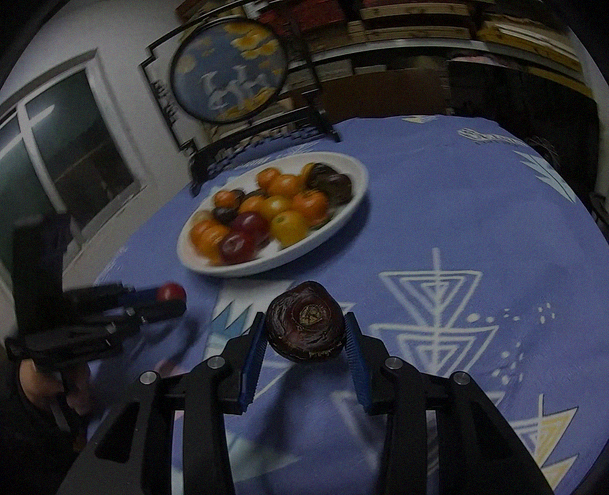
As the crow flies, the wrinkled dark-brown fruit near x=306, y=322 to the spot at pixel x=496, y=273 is 6.3 inches.
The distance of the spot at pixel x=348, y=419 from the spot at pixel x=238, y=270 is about 5.8 inches.
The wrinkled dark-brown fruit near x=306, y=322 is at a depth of 4.4 inches.
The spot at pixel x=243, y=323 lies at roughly 7.7 inches from the camera.
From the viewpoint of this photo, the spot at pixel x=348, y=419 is 4.5 inches away.
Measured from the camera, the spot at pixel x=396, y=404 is 2.3 inches away.
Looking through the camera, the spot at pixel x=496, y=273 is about 5.7 inches away.
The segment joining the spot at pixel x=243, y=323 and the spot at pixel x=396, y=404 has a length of 6.4 inches.
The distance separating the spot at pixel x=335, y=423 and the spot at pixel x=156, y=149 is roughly 64.4 inches.
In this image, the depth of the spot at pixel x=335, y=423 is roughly 4.5 inches.
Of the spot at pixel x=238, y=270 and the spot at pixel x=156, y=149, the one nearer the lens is the spot at pixel x=238, y=270.
